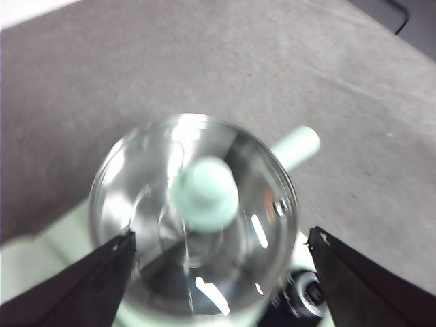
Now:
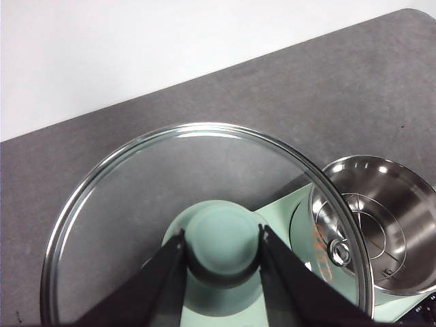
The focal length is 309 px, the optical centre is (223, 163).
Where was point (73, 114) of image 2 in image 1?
out of view
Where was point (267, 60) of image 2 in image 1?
[76, 9]
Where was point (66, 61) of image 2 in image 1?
out of view
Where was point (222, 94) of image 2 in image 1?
[9, 63]
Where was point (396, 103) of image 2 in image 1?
[241, 49]
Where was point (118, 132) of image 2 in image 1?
out of view
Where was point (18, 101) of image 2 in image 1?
out of view
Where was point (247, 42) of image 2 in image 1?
out of view
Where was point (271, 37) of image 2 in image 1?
out of view
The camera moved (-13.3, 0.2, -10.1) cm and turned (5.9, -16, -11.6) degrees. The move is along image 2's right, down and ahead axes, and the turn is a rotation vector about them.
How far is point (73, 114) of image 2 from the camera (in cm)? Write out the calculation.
Same point in image 1: out of view, so can't triangulate
Estimated depth ≈ 53.7 cm
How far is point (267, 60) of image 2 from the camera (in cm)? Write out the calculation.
Same point in image 1: (76, 9)
Lens distortion: small
With the camera's turn undone = (76, 9) rotated by (-5.9, 16, 11.6) degrees = (201, 41)
Shift in x = 201 − 267 = -66 px
Pixels from centre = 201 − 223 = -22 px
Depth = (focal length × move right − pixels from centre × move ahead) ÷ shift = (309 × (-13.3) − (-22) × (-10.1)) ÷ (-66) = (-4109.7 − 222.2) ÷ (-66) = -4331.9 ÷ (-66) = 65.6 cm
